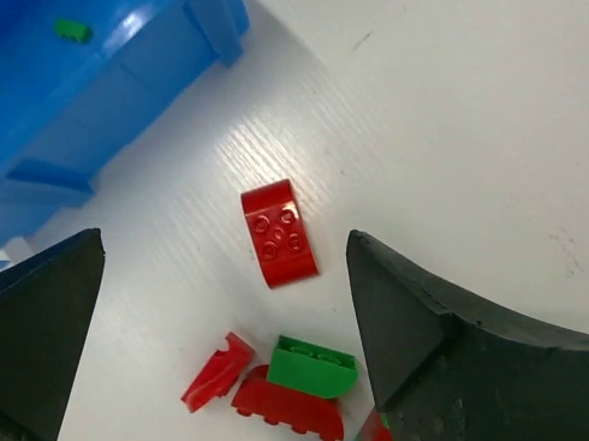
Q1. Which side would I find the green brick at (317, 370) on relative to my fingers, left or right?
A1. Right, I think.

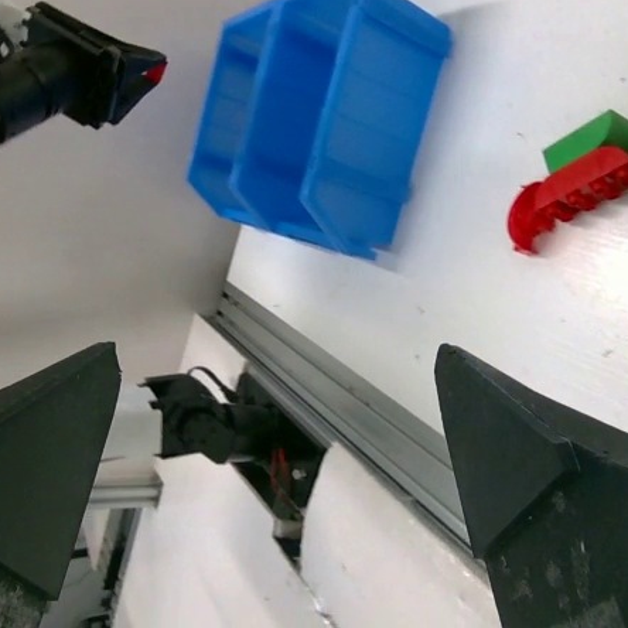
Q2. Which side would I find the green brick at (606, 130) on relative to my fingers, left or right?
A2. Right, I think.

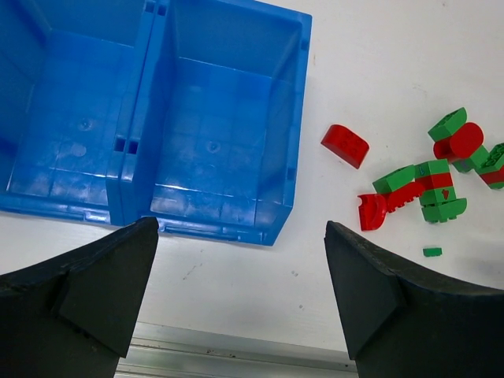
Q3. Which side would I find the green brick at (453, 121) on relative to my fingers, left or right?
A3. Right, I think.

